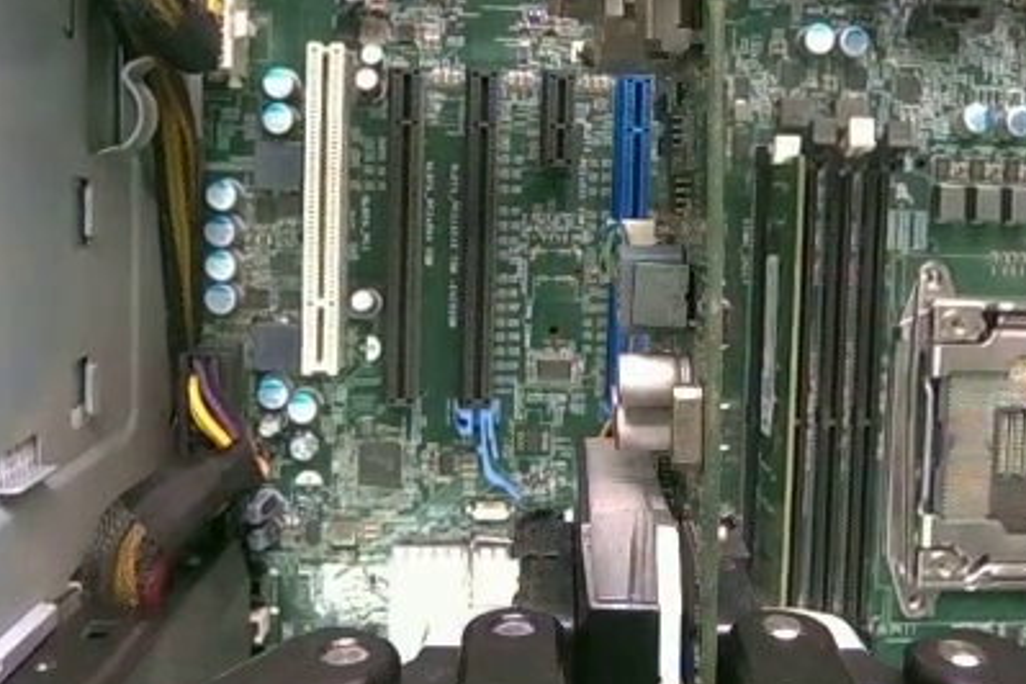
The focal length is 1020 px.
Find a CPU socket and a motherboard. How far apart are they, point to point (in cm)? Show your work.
CPU socket: pixel (1014, 448), depth ≈ 28.9 cm
Motherboard: pixel (1001, 142), depth ≈ 28.7 cm
Gap across the image ≈ 8.8 cm
Depth gap = 28.9 − 28.7 = 0.2 cm
Total distance = √(gap across the image² + depth gap²) = √(8.8² + 0.2²) = 8.8 cm
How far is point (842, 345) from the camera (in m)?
0.284
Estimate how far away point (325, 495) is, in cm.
27.6
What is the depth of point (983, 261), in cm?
28.8
